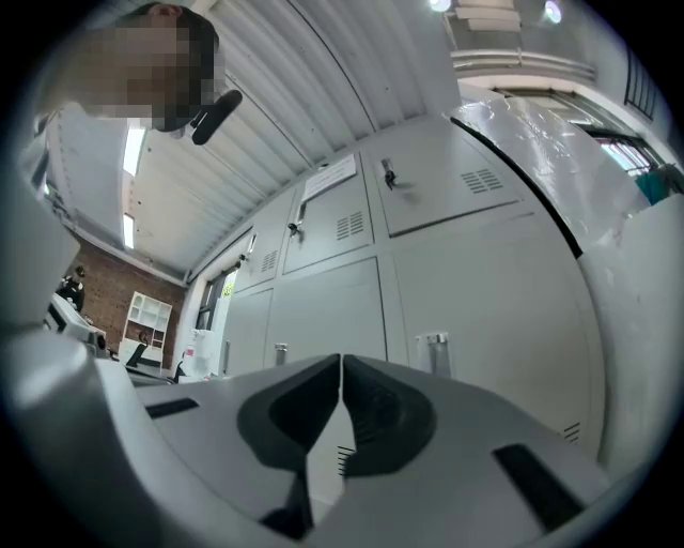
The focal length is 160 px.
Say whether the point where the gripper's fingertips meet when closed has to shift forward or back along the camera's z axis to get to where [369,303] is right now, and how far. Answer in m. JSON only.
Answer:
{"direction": "forward", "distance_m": 0.156}

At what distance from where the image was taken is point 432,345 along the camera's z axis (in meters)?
0.191

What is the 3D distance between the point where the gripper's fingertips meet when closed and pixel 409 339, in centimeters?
14.7

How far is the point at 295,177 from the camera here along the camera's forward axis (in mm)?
1602

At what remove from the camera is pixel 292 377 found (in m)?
0.073

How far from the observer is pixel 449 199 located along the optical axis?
0.832 feet

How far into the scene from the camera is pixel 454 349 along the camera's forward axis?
0.574 ft

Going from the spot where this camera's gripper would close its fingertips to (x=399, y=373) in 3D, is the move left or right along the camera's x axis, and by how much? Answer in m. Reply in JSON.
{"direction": "right", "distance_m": 0.037}

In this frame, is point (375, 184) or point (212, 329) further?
point (212, 329)

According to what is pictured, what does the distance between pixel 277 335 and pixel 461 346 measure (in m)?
0.352

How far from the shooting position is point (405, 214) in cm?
28.9

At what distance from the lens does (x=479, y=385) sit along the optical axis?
140 millimetres

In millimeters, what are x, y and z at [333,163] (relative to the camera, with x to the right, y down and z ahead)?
(-43, -433, 549)

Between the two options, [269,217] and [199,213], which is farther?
[199,213]

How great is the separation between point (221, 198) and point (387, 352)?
2.504 metres

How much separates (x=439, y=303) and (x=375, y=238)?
168mm

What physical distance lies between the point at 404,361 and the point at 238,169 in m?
2.186

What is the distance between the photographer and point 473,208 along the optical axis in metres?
0.224

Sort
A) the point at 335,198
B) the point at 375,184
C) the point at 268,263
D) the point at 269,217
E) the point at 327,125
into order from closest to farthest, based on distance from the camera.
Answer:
the point at 375,184, the point at 335,198, the point at 268,263, the point at 269,217, the point at 327,125

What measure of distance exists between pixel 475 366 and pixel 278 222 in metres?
0.668

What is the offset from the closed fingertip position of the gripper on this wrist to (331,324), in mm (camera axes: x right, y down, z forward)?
(-17, 37, 175)

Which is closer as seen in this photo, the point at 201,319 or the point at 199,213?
the point at 199,213

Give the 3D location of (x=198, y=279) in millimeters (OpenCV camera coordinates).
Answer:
(-3323, 108, 2903)

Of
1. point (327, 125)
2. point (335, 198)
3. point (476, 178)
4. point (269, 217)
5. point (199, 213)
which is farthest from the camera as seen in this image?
point (199, 213)

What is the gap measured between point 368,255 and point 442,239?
0.442 feet

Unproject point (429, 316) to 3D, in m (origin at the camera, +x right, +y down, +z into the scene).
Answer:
(0.118, 0.058, 0.208)

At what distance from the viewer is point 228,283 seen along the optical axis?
2.617 metres
